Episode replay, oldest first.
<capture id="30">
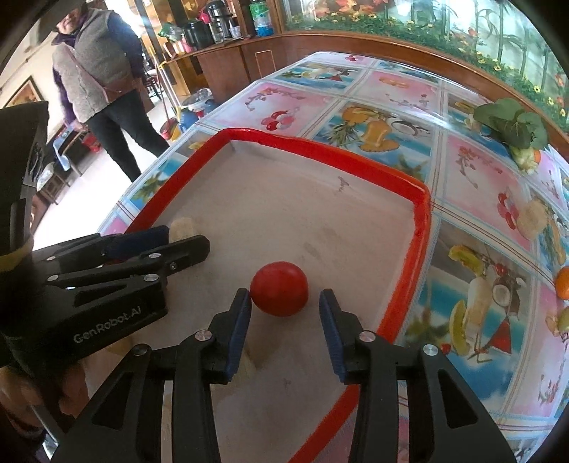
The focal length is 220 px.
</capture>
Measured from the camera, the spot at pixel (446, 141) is 187 millimetres away.
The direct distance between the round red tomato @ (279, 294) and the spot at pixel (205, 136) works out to 221 millimetres.
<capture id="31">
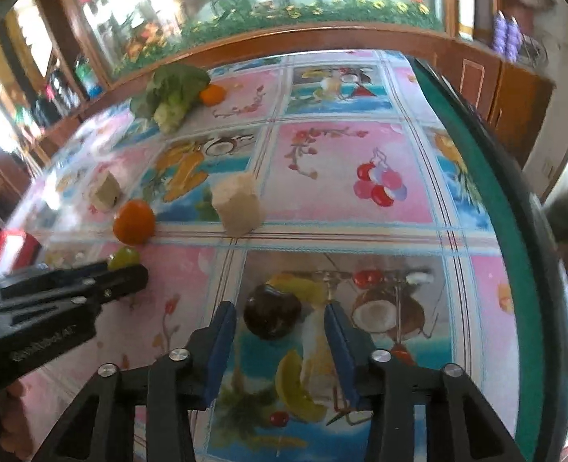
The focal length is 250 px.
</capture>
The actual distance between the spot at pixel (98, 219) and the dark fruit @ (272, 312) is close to 220 millimetres.
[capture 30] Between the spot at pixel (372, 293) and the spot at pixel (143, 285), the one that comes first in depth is the spot at pixel (143, 285).
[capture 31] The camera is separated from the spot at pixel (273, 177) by 194 millimetres.
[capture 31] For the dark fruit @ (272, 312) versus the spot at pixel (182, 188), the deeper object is the spot at pixel (182, 188).
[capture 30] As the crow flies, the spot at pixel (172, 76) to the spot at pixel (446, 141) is 2099 millimetres.
